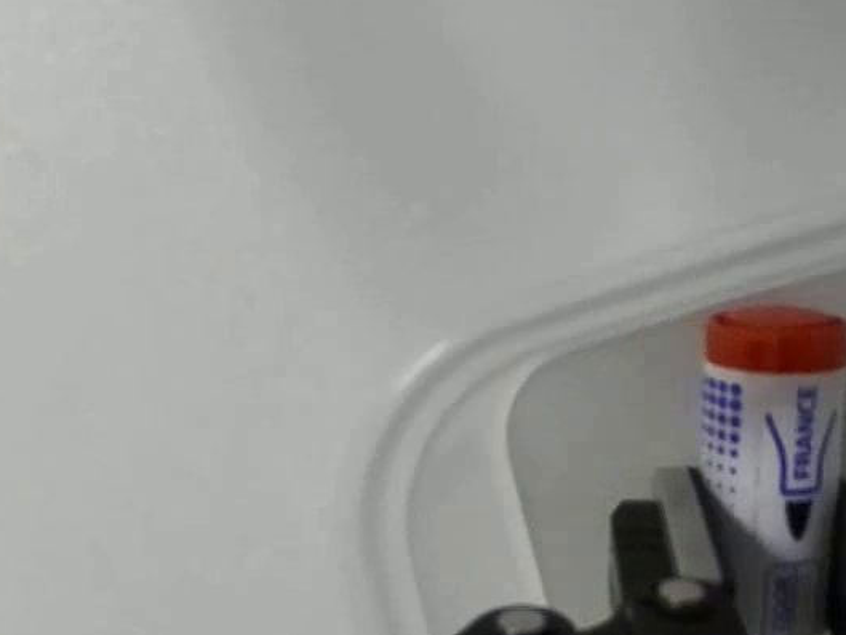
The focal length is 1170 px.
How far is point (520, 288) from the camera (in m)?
0.171
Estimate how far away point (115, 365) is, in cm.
17.5
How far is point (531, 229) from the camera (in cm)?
16.9
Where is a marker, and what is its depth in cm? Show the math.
Pixel: (778, 349)
Opposite edges: (713, 495), (833, 503)
Size in pixels = sqrt((833 - 713)**2 + (503 - 495)**2) = 120 px
Actual size ~ 1.6 cm
Depth = focal length * actual size / size in pixels = 1170 * 1.6 / 120 = 15.6 cm
